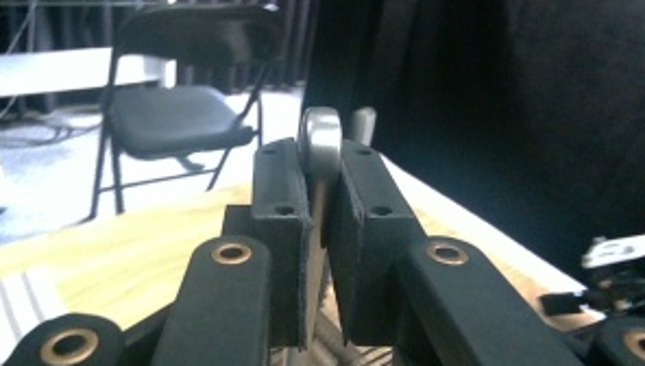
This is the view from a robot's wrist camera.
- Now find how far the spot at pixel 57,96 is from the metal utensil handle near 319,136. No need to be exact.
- Around 91 in
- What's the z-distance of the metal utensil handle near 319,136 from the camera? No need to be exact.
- Around 4 in
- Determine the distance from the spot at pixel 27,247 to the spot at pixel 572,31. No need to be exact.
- Around 52 in
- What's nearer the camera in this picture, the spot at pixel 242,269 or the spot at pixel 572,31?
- The spot at pixel 242,269
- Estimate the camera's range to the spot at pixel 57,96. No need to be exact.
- Around 80 in
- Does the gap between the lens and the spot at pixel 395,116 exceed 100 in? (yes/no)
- No
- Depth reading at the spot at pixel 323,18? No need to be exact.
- Around 62 in
